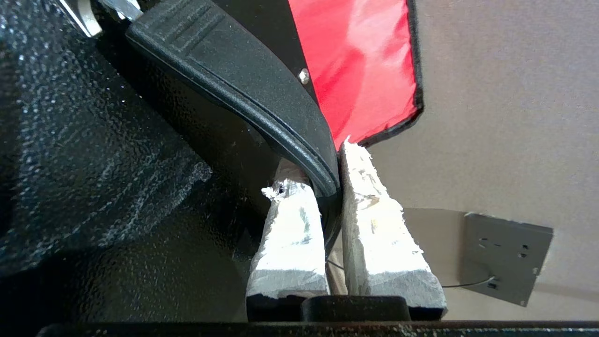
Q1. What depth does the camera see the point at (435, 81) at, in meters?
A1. 0.314

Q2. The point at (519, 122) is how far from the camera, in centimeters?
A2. 30.5

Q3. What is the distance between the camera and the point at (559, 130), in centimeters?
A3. 29.3

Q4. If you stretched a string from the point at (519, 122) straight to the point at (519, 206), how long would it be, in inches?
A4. 4.7

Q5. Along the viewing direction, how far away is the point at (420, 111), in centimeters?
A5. 34.0

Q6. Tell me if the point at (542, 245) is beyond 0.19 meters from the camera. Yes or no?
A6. Yes.

